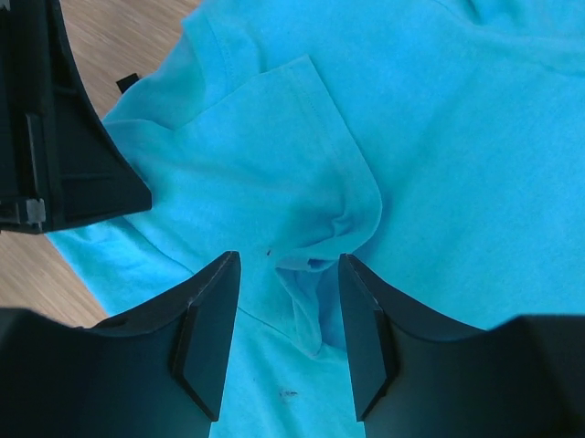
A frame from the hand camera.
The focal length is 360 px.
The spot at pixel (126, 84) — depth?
I'd say 25.3cm.

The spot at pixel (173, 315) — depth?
I'd say 7.9cm.

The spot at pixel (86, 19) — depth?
I'd say 27.2cm.

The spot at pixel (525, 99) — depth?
I'd say 19.0cm.

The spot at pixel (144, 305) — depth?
I'd say 8.8cm.

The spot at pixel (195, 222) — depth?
I'd say 22.4cm.

